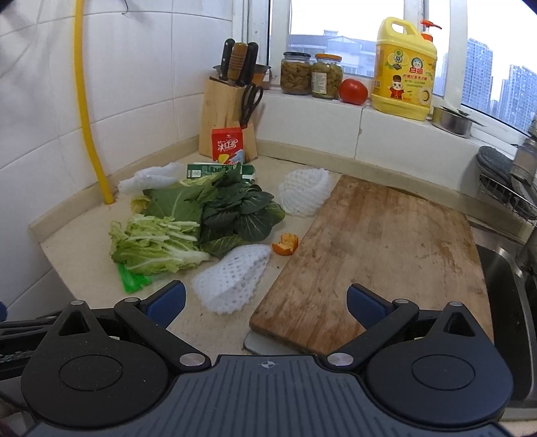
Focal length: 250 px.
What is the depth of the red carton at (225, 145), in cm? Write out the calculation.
Real size ≈ 6.5 cm
Opposite edges: (212, 146), (243, 145)
Size in the image = √((243 − 212)² + (146 − 145)²) = 31 px
Depth = focal length × real size / size in the image = 250 × 6.5 / 31 = 52.4 cm
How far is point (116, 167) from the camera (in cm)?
48.2
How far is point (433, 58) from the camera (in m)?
0.36
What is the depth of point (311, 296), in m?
0.26
